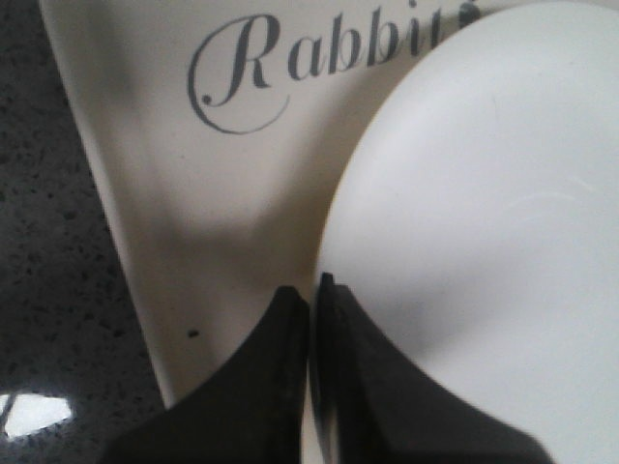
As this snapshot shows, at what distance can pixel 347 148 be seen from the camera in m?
0.148

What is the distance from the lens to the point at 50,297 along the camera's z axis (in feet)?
0.401

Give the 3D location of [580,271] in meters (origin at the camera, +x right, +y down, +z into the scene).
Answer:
(0.099, 0.022, 0.175)

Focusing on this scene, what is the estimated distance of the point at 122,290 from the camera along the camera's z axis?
5.01 inches

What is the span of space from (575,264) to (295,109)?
0.384 ft

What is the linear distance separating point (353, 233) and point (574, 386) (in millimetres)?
103

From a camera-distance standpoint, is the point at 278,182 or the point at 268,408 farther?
the point at 278,182

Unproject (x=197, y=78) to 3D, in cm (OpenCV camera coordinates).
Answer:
(-3.2, -3.7, 13.4)

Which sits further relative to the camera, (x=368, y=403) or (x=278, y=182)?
(x=278, y=182)

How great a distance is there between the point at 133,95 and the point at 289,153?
0.046 metres

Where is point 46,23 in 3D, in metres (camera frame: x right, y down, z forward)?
(-0.068, -0.048, 0.123)

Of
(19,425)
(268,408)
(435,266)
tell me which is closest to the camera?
(268,408)

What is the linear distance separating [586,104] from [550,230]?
4.7 centimetres

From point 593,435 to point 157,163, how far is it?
0.593 ft

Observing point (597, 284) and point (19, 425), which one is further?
point (597, 284)

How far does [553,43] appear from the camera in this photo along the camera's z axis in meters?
0.161

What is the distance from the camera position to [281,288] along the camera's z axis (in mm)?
118

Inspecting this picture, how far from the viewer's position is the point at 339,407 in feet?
0.296

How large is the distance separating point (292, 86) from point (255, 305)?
6.6 centimetres

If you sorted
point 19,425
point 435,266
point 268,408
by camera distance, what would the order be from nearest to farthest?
1. point 268,408
2. point 19,425
3. point 435,266

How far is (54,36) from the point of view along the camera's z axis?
0.123 metres

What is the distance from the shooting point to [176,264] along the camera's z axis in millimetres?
131

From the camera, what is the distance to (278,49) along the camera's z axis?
5.55 inches
